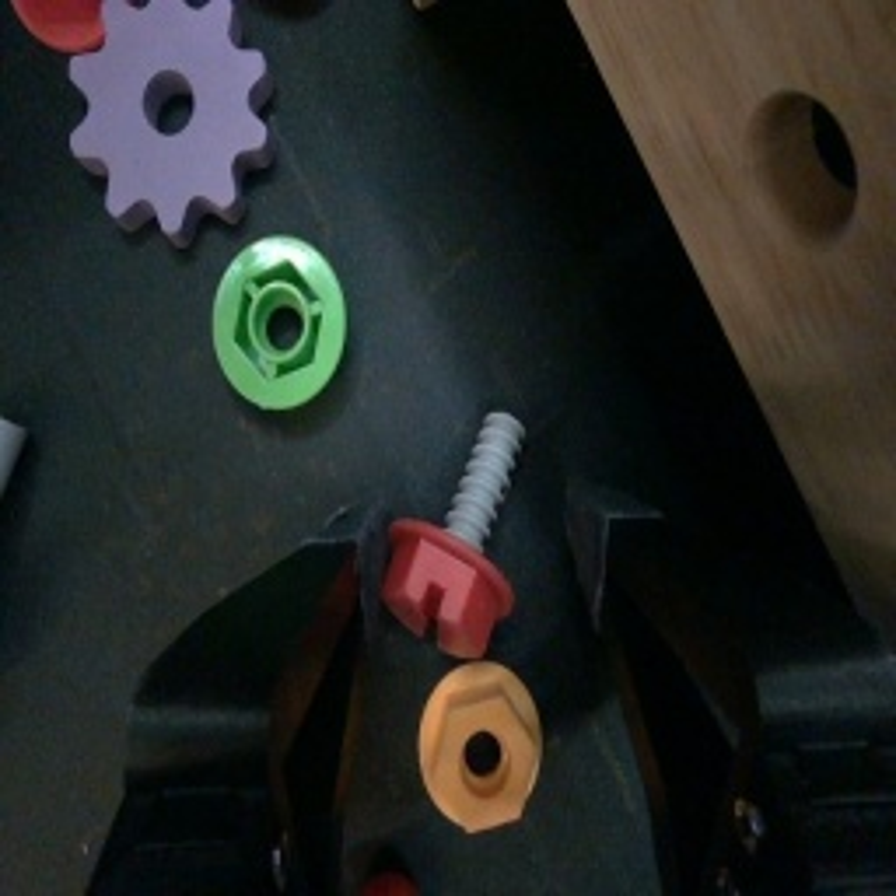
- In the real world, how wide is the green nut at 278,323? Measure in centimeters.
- Best guess: 3.1 centimeters.
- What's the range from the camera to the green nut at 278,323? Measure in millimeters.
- The depth is 139 millimeters.
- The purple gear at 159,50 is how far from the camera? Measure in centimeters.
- About 13.8 centimeters from the camera.
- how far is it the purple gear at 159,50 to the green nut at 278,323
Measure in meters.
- Around 0.060 meters.
